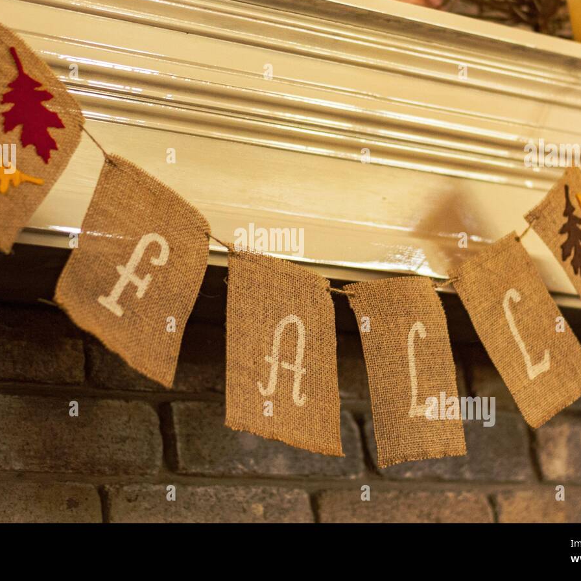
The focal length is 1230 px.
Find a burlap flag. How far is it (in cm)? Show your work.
Location: (136, 268)
Edge pixels: (133, 163), (139, 371)
Span in pixels = sqrt((139 - 133)^2 + (371 - 163)^2) = 208 px
Physical span: about 14.8 cm
Distance = focal length * physical span / span in pixels = 1230 * 14.8 / 208 = 87.5 cm
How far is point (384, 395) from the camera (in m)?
0.951
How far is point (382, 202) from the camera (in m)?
1.039
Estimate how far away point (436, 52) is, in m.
1.052
